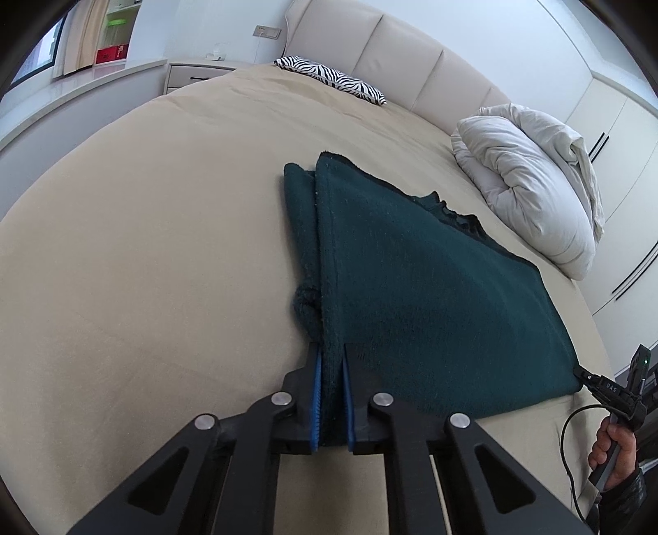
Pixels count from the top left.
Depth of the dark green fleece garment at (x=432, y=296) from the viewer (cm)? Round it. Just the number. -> 18
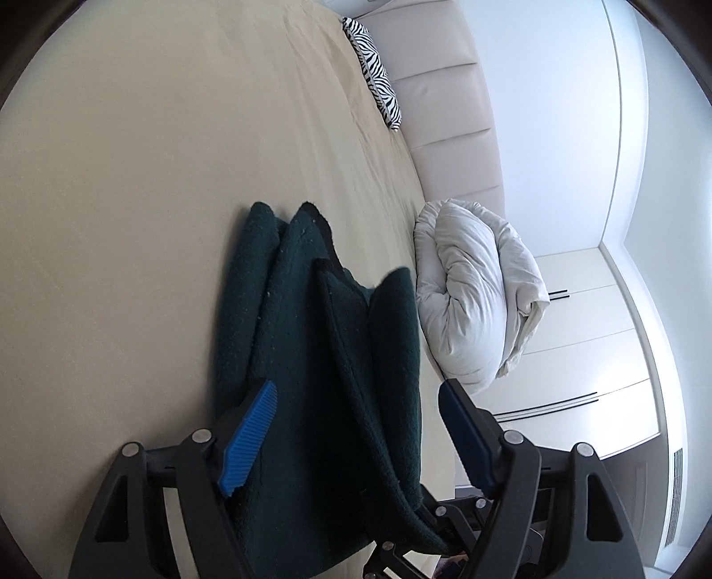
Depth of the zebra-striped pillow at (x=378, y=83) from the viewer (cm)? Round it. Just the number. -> 88
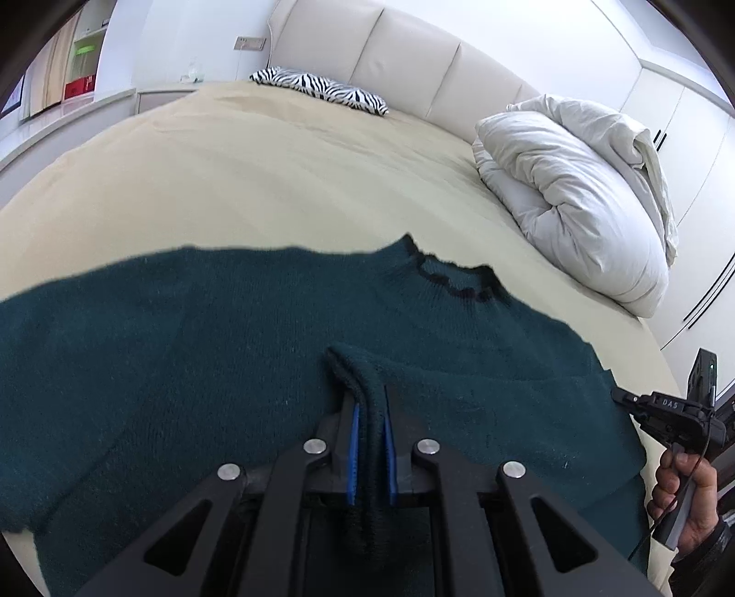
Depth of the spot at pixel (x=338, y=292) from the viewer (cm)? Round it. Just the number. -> 17
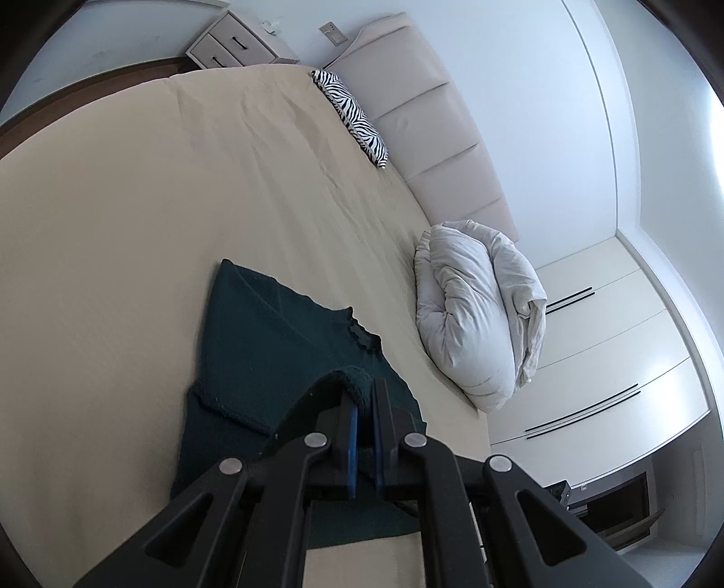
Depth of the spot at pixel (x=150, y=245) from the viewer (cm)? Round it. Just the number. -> 20
